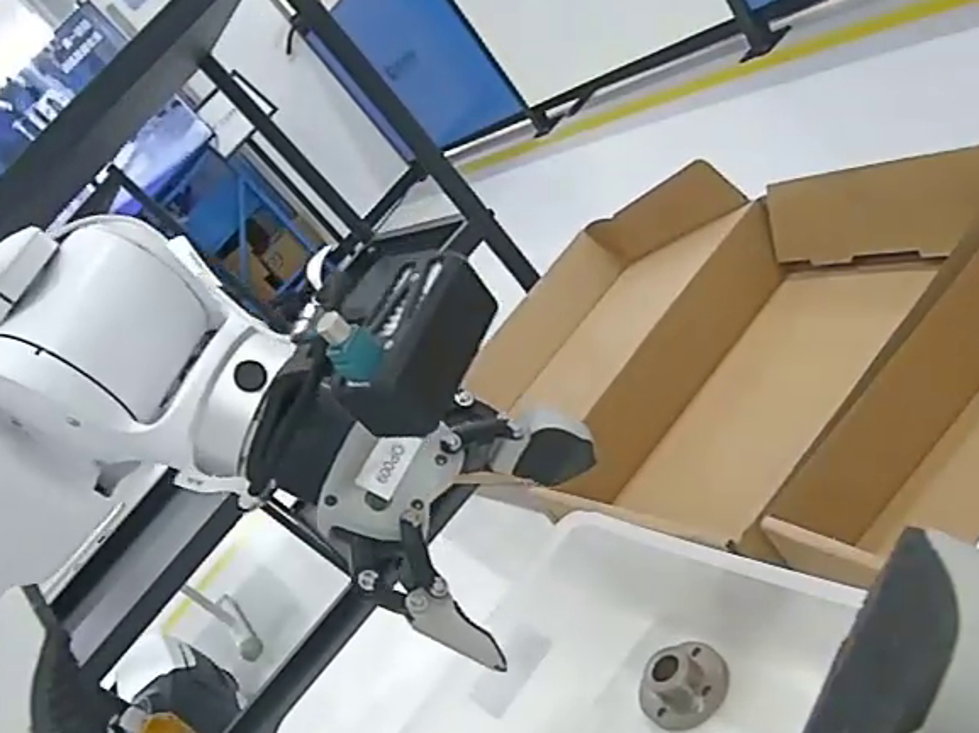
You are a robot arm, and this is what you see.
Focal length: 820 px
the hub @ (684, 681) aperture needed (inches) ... 2.2
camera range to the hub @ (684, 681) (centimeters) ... 45.4
